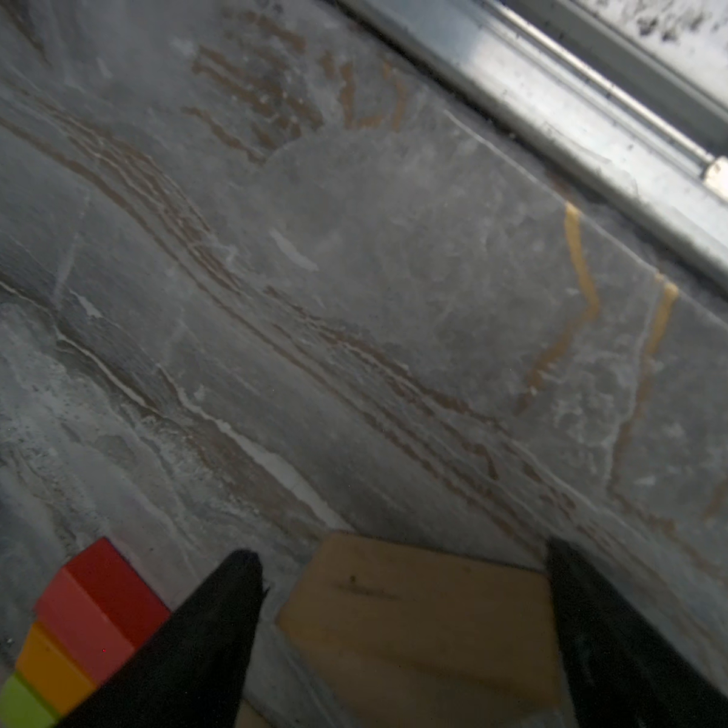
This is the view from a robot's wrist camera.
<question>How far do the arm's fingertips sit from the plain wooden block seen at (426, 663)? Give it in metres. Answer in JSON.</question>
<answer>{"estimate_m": 0.020}</answer>
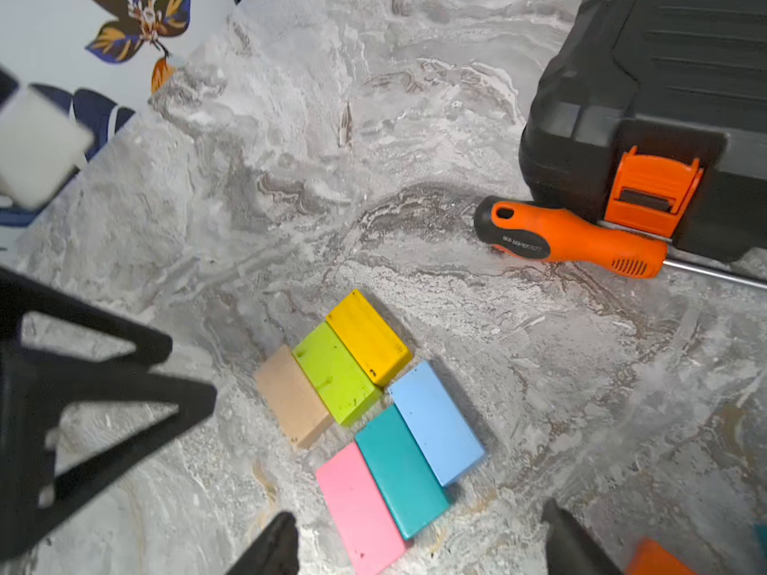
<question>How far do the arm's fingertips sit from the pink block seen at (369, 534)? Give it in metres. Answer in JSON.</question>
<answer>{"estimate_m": 0.125}</answer>
